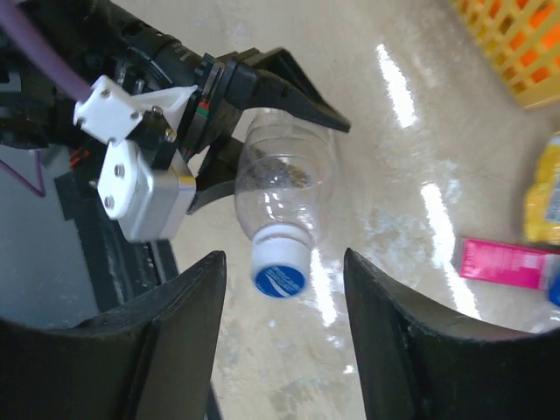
- I'm trying to tell which is farther from the camera, the spot at (59, 291) or the spot at (278, 303).
- the spot at (59, 291)
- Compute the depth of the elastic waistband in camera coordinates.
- no elastic waistband visible
- Tell me how far into the scene the spot at (150, 164) sits, measured from the camera.
- 14.9 centimetres
- Find a yellow packet. Give the pixel, then the depth in cm.
- (544, 197), 29.9 centimetres
